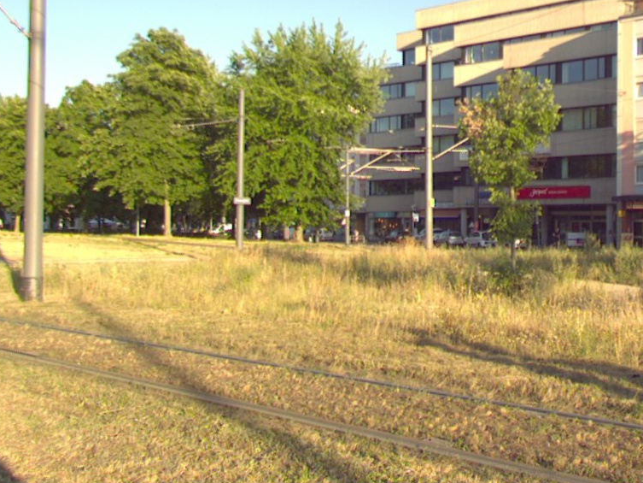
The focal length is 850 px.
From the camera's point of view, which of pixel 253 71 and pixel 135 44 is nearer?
pixel 253 71

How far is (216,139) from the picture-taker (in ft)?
231

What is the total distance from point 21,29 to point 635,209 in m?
48.3

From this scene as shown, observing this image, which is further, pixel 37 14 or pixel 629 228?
pixel 629 228

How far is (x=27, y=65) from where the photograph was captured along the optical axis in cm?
1802

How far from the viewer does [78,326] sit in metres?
14.3

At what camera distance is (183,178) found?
2729 inches

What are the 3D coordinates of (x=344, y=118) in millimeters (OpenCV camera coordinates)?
(1665, -8146, 58294)

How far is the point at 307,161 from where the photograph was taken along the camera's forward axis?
6093 cm

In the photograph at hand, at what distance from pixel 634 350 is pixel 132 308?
10222 mm

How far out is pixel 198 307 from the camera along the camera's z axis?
16.4m

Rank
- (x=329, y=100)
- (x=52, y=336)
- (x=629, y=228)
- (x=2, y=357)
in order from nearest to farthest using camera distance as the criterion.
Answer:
1. (x=2, y=357)
2. (x=52, y=336)
3. (x=629, y=228)
4. (x=329, y=100)

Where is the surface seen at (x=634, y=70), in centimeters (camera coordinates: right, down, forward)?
(2206, -1175, 5744)

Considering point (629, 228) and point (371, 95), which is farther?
point (371, 95)

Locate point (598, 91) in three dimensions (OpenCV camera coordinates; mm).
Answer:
(22282, -11766, 65894)

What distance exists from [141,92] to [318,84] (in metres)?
13.3

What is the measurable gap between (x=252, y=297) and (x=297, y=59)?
142ft

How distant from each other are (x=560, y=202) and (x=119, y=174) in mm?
35257

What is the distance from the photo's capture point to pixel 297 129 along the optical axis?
6188 cm

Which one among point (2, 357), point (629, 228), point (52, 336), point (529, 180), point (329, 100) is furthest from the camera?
point (329, 100)

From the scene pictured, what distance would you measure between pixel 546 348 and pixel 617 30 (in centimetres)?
5360

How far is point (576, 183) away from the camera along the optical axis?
67.4 metres

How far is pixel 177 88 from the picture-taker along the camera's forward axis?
66939mm
